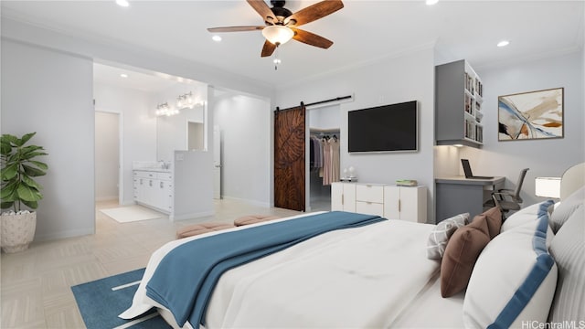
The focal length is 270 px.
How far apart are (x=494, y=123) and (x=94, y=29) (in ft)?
20.5

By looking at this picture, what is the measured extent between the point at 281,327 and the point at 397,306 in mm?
388

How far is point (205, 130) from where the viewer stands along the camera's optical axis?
513 cm

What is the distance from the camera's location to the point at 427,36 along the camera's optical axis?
360cm

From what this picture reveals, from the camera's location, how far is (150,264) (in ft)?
5.21

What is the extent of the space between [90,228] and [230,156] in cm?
380

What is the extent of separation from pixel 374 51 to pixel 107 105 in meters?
5.92

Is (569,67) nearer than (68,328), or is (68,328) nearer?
(68,328)

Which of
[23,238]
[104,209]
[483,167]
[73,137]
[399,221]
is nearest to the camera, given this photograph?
[399,221]

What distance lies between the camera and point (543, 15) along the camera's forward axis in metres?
3.10

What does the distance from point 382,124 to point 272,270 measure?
12.1 ft

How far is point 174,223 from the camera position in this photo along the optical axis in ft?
14.3

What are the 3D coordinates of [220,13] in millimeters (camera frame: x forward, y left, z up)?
(3062, 821, 1731)

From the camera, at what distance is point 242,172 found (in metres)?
6.81

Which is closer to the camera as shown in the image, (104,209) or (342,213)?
(342,213)

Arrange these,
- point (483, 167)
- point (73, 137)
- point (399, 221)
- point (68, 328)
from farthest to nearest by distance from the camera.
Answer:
point (483, 167) → point (73, 137) → point (399, 221) → point (68, 328)

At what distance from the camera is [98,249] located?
9.88ft

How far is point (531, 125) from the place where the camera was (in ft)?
14.0

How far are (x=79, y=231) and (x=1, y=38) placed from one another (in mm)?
2476

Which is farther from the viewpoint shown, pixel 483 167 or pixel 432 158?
pixel 483 167

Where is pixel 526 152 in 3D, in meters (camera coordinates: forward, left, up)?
(4.30, -3.76, 0.20)

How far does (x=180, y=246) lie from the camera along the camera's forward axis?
1527 millimetres

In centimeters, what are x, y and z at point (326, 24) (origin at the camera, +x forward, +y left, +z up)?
(331, -42, 174)
